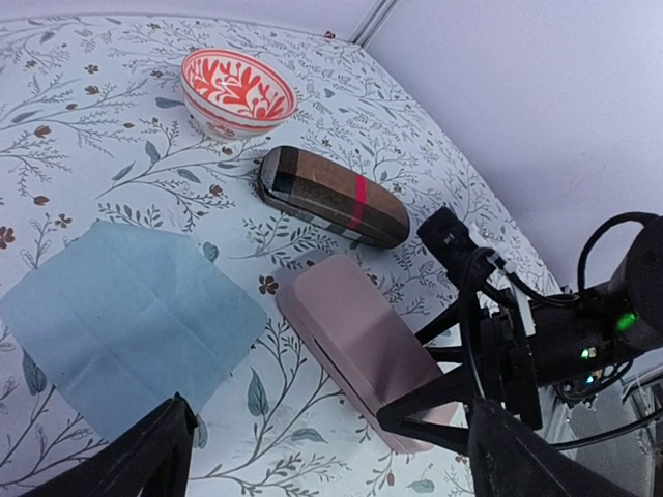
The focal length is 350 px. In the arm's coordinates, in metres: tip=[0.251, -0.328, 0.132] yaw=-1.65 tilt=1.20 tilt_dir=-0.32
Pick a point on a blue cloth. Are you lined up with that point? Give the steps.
Blue cloth: at (127, 318)
Spot straight below the gripper: (216, 447)
Offset right in the image ~ -0.068 m
Offset up in the image ~ 0.067 m
Image right, in the arm's axes = (cos(yaw), sin(yaw)) = (cos(-1.65), sin(-1.65)) = (-0.079, -0.997)
Image up, in the arm's axes = (-sin(yaw), cos(yaw)) = (0.997, -0.079)
Move = offset right * image right + offset up * image up = -0.068 * (-0.079, -0.997) + 0.067 * (0.997, -0.079) = (0.072, 0.063) m
New position = tip + move = (0.251, -0.328) + (0.072, 0.063) = (0.323, -0.265) m
Length of the move = sqrt(0.072**2 + 0.063**2) = 0.096 m
Lined up (within 0.02 m)? 0.096 >= 0.02, so no
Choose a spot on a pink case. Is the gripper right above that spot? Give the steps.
Pink case: at (335, 308)
Spot straight below the gripper: (216, 447)
Offset right in the image ~ 0.063 m
Offset up in the image ~ 0.102 m
Image right, in the arm's axes = (cos(yaw), sin(yaw)) = (cos(-1.65), sin(-1.65)) = (-0.079, -0.997)
Image up, in the arm's axes = (-sin(yaw), cos(yaw)) = (0.997, -0.079)
Move = offset right * image right + offset up * image up = 0.063 * (-0.079, -0.997) + 0.102 * (0.997, -0.079) = (0.097, -0.071) m
New position = tip + move = (0.251, -0.328) + (0.097, -0.071) = (0.348, -0.399) m
Length of the move = sqrt(0.097**2 + (-0.071)**2) = 0.120 m
Lined up (within 0.02 m)? 0.120 >= 0.02, so no
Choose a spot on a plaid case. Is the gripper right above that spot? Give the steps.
Plaid case: at (303, 183)
Spot straight below the gripper: (216, 447)
Offset right in the image ~ 0.028 m
Offset up in the image ~ 0.205 m
Image right, in the arm's axes = (cos(yaw), sin(yaw)) = (cos(-1.65), sin(-1.65)) = (-0.079, -0.997)
Image up, in the arm's axes = (-sin(yaw), cos(yaw)) = (0.997, -0.079)
Move = offset right * image right + offset up * image up = 0.028 * (-0.079, -0.997) + 0.205 * (0.997, -0.079) = (0.202, -0.044) m
New position = tip + move = (0.251, -0.328) + (0.202, -0.044) = (0.453, -0.372) m
Length of the move = sqrt(0.202**2 + (-0.044)**2) = 0.207 m
Lined up (within 0.02 m)? 0.207 >= 0.02, so no
